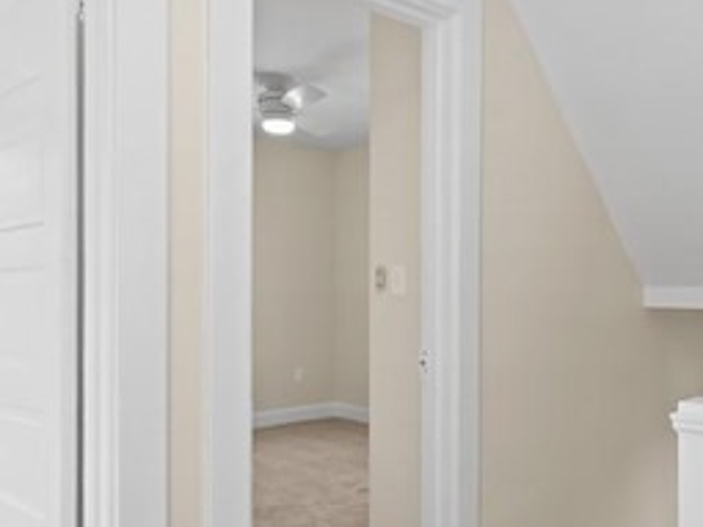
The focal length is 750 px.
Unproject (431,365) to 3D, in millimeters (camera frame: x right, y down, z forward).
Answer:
(290, 368, 2624)

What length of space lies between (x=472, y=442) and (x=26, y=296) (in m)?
1.52

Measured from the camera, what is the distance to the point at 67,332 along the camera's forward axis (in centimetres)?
185

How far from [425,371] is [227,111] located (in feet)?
3.87

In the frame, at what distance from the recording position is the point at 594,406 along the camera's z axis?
299 cm

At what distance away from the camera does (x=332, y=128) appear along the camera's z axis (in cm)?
634

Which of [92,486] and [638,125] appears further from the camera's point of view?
[638,125]

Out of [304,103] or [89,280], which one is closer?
[89,280]

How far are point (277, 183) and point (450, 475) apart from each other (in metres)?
4.75

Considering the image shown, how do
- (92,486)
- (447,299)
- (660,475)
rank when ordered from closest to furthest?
(92,486), (447,299), (660,475)

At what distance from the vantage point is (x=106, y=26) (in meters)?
1.82

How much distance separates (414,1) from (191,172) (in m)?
1.03

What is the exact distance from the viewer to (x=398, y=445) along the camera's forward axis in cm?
322

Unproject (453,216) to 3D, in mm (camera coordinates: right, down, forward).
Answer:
(364, -158, 2607)

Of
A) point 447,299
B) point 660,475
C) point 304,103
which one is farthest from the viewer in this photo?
point 304,103

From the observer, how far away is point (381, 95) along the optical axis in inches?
134

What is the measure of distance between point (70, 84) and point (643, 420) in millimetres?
2638

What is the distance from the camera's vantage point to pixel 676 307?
3.20 metres

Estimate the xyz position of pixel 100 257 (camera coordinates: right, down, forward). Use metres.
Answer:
(-0.59, -0.01, 1.81)

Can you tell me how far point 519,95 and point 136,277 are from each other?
65.4 inches

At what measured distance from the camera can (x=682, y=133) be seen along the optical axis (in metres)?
2.67

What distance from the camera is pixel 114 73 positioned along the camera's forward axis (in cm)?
181

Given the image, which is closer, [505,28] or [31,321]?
[31,321]
